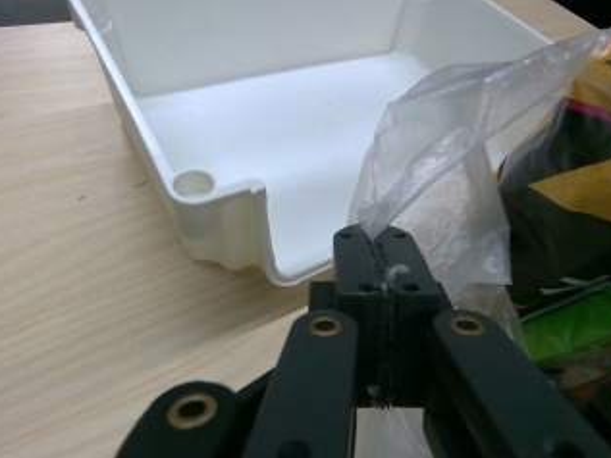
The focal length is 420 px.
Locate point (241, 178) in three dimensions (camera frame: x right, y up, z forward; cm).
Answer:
(-4.1, 3.3, 27.9)

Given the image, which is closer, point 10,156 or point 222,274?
point 222,274

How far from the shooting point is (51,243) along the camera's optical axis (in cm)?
23.4

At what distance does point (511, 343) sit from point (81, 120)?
31.3 cm

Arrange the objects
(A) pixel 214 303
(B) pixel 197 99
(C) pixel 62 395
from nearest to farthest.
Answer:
1. (C) pixel 62 395
2. (A) pixel 214 303
3. (B) pixel 197 99

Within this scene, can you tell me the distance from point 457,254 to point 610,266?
0.042 meters

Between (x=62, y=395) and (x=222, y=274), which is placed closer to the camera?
(x=62, y=395)

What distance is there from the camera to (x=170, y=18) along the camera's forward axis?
0.288 m

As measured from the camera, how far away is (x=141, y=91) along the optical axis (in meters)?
0.311

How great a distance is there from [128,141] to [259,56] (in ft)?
0.411

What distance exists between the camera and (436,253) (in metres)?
0.130

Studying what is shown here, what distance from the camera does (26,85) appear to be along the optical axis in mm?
313

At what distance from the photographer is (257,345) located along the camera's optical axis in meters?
0.212

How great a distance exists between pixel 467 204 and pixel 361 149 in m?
0.191

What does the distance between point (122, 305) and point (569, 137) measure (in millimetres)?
207

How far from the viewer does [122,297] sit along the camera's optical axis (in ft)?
0.720

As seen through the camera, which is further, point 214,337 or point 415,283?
point 214,337

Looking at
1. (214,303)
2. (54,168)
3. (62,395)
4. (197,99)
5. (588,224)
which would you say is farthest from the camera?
(197,99)

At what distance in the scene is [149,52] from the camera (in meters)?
0.297

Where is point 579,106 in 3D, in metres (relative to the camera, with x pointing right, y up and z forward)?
(0.071, 0.032, 0.103)

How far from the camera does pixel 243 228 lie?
190 millimetres

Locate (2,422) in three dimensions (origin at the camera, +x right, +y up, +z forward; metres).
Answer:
(-0.123, -0.079, 0.179)

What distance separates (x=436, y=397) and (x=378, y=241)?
47 millimetres
